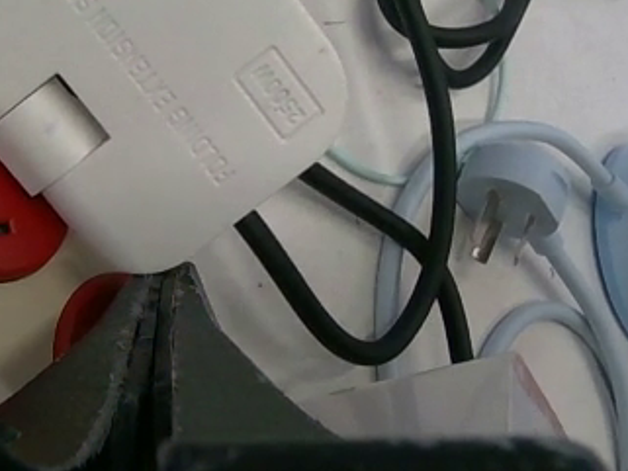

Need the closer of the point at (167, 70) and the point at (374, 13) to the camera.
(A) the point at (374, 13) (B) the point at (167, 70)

(B) the point at (167, 70)

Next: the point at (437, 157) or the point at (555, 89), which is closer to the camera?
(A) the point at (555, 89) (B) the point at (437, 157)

(B) the point at (437, 157)

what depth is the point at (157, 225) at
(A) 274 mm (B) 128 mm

(B) 128 mm

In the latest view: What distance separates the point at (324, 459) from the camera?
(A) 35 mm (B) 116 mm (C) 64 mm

(A) 35 mm

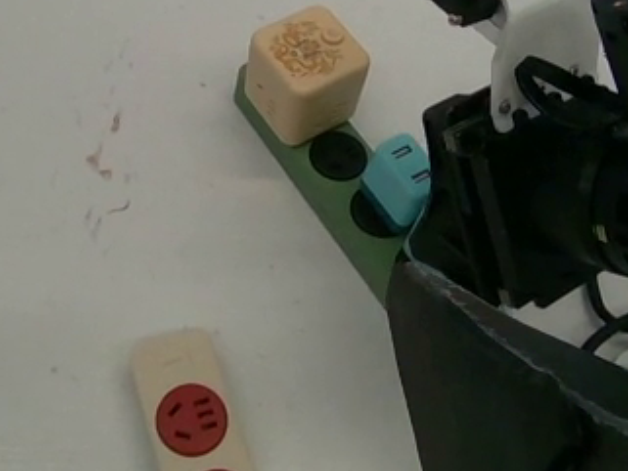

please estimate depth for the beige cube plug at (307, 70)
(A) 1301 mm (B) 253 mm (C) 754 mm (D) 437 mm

(D) 437 mm

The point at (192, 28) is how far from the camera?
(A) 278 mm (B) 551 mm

(B) 551 mm

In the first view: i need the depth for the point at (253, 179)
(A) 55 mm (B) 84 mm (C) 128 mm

(C) 128 mm

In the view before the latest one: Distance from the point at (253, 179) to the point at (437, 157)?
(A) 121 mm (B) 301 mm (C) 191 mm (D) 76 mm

(A) 121 mm

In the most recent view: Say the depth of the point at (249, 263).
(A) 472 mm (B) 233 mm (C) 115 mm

(A) 472 mm

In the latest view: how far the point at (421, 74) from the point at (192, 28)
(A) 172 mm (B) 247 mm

(A) 172 mm

